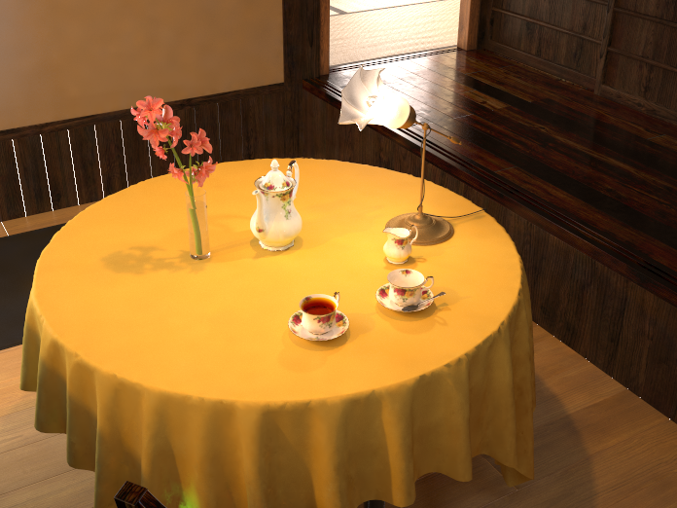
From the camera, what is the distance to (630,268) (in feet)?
9.26

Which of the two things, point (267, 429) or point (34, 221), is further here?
point (34, 221)

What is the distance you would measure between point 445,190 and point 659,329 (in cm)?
82

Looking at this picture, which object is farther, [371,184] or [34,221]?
[34,221]

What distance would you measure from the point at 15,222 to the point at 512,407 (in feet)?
9.03

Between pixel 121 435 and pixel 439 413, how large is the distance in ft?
2.36

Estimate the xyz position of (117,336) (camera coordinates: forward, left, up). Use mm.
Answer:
(2000, 514, -191)

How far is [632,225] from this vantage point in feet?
10.1

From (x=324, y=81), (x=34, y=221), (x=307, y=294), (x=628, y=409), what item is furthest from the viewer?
(x=324, y=81)

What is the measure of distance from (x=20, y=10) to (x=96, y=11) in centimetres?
33

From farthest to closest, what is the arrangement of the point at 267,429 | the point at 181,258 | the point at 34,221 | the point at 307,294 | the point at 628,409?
the point at 34,221 > the point at 628,409 > the point at 181,258 > the point at 307,294 > the point at 267,429

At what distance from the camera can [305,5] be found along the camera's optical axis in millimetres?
4338

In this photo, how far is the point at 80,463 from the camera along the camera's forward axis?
2072 millimetres

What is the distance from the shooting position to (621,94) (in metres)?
4.19

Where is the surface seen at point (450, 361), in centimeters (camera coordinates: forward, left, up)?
(193, -25, -24)

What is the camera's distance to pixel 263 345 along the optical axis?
1973 mm

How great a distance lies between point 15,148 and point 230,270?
6.83 feet

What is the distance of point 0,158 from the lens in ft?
12.7

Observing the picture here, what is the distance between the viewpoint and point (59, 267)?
2276mm

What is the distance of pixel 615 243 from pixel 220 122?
219 centimetres

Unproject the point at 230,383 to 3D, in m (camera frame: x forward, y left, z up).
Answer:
(1.85, 0.23, -0.28)

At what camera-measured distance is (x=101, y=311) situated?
82.3 inches

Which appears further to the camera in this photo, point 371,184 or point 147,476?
point 371,184
